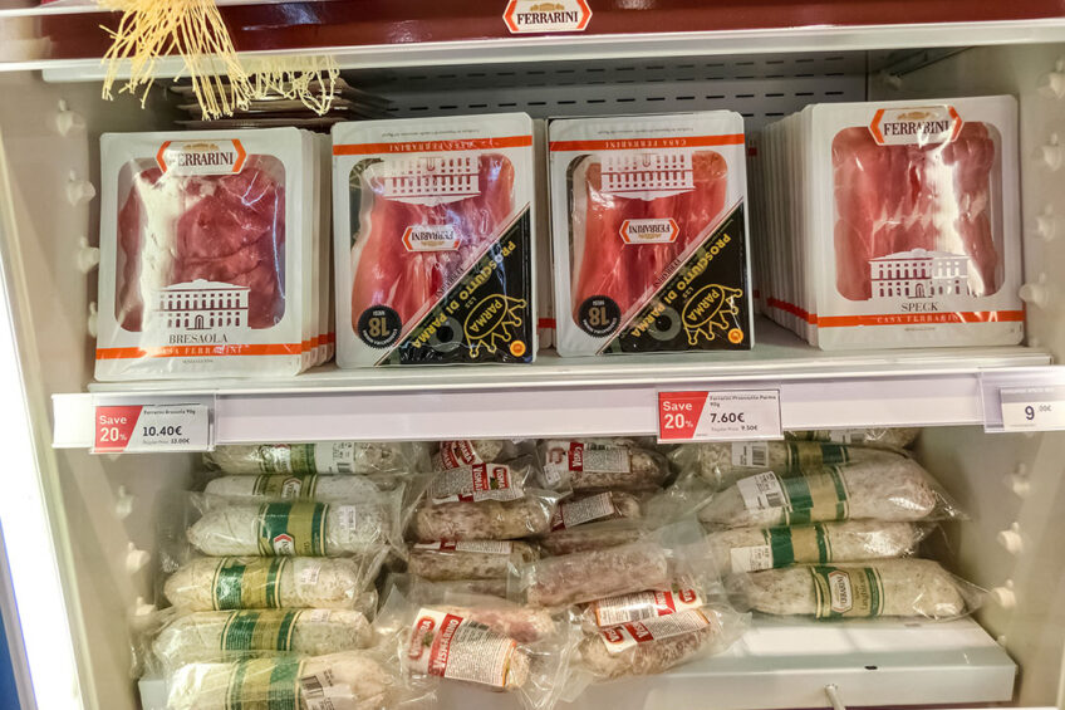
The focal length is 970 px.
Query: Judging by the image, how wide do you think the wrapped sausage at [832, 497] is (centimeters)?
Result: 5.6cm
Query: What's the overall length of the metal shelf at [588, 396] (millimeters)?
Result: 849mm
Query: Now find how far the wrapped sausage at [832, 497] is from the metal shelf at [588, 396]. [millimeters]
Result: 357mm
